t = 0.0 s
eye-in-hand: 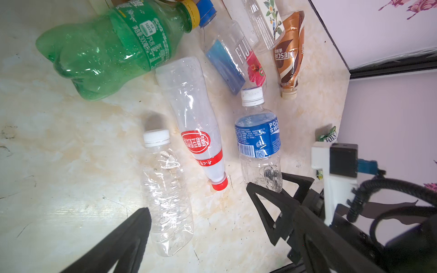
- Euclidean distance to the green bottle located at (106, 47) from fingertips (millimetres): 165
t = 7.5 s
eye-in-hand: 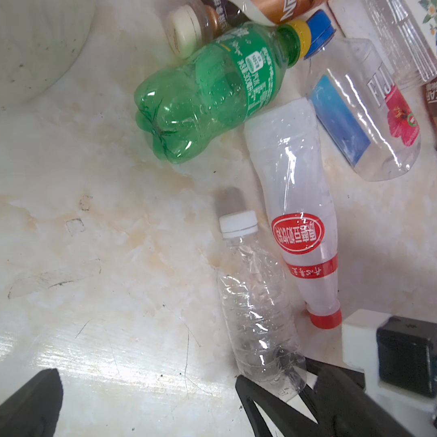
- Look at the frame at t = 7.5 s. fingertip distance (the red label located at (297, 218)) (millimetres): 174
